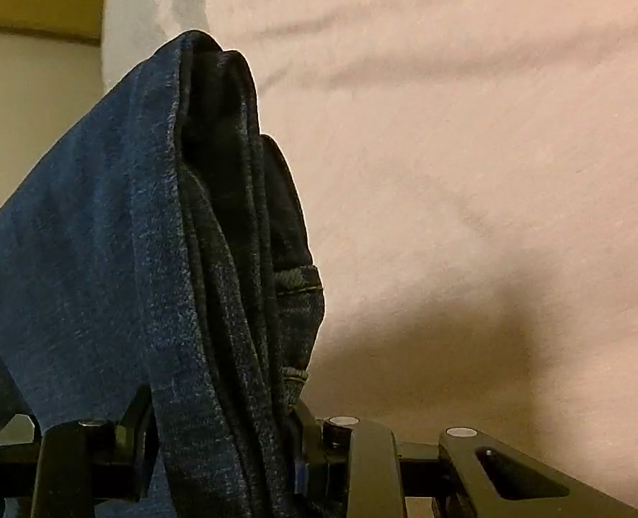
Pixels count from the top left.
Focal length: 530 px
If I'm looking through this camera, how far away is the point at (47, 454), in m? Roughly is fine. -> 0.07 metres
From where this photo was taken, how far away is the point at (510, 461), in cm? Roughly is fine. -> 8 centimetres
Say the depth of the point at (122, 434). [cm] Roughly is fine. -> 9 centimetres
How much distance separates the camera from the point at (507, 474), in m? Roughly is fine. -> 0.08 metres
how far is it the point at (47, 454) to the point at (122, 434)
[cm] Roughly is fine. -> 2 centimetres
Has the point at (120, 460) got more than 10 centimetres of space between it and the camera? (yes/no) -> no
